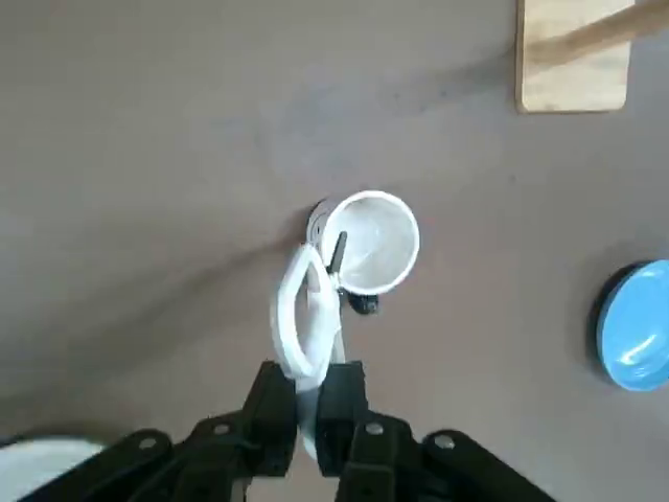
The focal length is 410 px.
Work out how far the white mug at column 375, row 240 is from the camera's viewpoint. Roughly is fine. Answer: 42 cm
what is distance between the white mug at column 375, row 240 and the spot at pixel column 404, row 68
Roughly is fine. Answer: 19 cm
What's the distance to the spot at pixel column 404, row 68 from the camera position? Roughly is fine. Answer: 44 cm
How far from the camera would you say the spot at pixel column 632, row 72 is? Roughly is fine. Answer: 52 cm
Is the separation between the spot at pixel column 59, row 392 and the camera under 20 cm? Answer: no
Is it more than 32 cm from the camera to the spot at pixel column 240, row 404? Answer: yes
